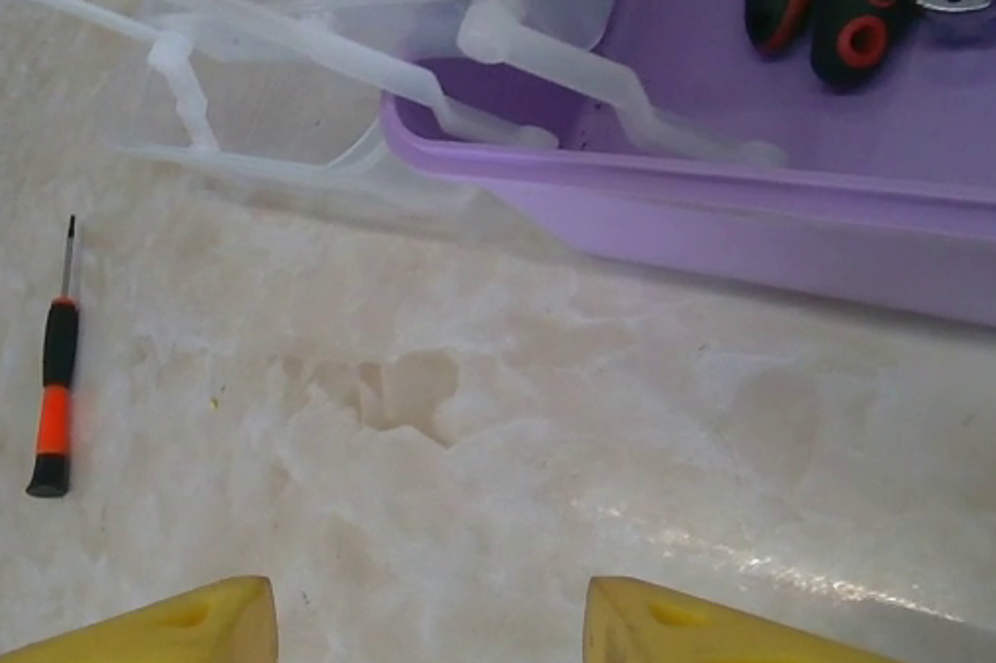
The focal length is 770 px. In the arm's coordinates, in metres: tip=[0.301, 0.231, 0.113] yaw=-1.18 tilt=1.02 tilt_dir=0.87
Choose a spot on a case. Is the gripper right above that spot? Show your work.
Case: pixel (740, 208)
Spot straight below the gripper: (706, 628)
Error right in the image ≈ 0.036 m
Error up in the image ≈ 0.060 m
Image right, in the arm's axes = (cos(yaw), sin(yaw)) = (cos(-1.18), sin(-1.18)) = (0.381, -0.925)
Image up, in the arm's axes = (-sin(yaw), cos(yaw)) = (0.925, 0.381)
Move = error right * image right + error up * image up = 0.036 * (0.381, -0.925) + 0.060 * (0.925, 0.381) = (0.069, -0.010) m
Goal = tip + move = (0.301, 0.231) + (0.069, -0.010) = (0.370, 0.221) m
Length of the move = sqrt(0.069^2 + (-0.010)^2) = 0.070 m
Lined up (within 0.02 m)? 0.070 >= 0.02, so no
